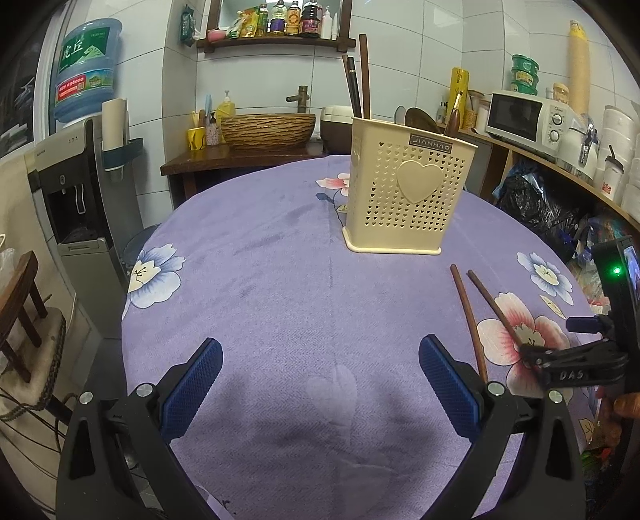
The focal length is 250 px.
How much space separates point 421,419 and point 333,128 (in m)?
0.827

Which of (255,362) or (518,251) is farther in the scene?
(518,251)

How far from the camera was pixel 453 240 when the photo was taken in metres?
0.343

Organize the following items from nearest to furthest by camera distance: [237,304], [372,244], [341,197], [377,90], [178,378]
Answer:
1. [178,378]
2. [237,304]
3. [372,244]
4. [341,197]
5. [377,90]

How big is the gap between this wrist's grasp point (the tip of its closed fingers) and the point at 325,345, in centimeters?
5.8

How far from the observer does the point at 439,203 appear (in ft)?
0.849

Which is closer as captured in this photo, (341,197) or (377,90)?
(341,197)

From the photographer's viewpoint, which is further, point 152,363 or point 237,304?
point 237,304

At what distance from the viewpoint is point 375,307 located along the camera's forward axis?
221 millimetres

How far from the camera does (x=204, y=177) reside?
0.801 meters

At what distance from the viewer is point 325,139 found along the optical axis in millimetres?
780

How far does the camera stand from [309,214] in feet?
1.177

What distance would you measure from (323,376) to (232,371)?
6.5 cm

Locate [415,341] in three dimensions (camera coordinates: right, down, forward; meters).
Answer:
(0.080, 0.061, 0.191)

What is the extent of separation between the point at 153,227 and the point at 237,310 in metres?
0.893

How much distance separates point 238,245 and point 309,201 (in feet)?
0.536

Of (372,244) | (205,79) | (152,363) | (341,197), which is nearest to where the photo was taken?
(152,363)

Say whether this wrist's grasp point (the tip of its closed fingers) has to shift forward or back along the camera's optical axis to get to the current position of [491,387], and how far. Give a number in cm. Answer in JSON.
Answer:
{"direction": "back", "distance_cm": 6.8}

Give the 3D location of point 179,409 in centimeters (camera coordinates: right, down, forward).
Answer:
(-4.9, 4.9, 6.5)

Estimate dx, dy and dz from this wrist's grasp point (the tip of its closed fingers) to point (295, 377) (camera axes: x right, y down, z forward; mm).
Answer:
(-18, 41, 29)

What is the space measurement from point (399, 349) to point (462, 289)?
122 mm

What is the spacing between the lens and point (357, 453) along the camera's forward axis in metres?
0.117

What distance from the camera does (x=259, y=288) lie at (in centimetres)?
22.8

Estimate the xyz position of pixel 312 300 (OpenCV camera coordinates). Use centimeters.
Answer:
(-0.8, 2.8, 22.1)

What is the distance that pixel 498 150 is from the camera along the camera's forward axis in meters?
0.856

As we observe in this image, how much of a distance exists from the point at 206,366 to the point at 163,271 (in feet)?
0.625

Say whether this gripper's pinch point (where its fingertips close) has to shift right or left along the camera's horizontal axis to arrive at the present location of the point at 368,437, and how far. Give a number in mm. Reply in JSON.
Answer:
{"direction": "right", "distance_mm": 30}
